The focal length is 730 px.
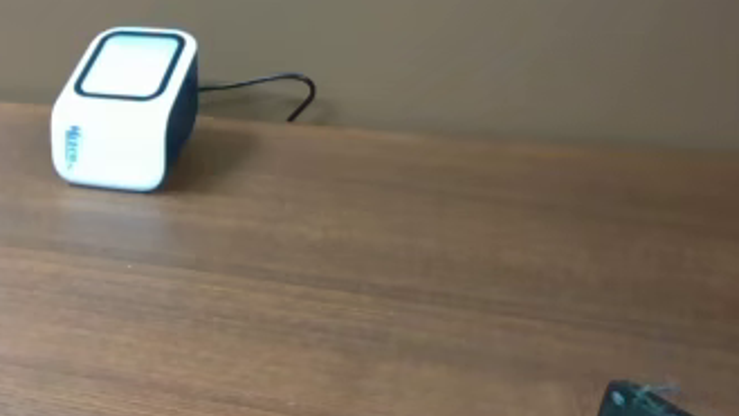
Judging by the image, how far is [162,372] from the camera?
0.359 meters

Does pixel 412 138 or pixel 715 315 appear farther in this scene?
pixel 412 138

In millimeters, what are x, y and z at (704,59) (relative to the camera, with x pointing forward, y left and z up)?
(592, -249, 114)

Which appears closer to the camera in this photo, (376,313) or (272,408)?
(272,408)

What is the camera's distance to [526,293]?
0.441m

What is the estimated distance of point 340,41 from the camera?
60.4cm

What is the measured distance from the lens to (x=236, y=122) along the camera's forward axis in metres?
0.622

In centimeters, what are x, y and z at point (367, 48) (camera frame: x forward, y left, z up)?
(60.5, 0.3, 13.2)

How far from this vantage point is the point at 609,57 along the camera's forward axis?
0.596m

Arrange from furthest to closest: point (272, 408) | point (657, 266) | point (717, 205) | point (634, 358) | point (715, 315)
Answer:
point (717, 205), point (657, 266), point (715, 315), point (634, 358), point (272, 408)

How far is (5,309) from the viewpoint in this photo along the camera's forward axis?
0.387 meters

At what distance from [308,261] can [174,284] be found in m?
0.083

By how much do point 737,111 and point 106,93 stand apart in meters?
0.481

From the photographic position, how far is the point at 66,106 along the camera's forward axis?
49.2 cm

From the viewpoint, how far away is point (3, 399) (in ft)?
1.087

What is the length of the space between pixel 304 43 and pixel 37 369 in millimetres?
357

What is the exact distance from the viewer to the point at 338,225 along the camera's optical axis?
489 mm

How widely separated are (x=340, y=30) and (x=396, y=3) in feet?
0.165

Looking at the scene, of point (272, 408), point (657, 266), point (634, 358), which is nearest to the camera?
point (272, 408)

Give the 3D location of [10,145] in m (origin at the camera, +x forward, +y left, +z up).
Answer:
(0.564, 0.298, 0.051)

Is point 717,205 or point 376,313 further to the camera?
point 717,205

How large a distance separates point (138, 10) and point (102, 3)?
0.034 meters

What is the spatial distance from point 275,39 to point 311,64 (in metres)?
0.037
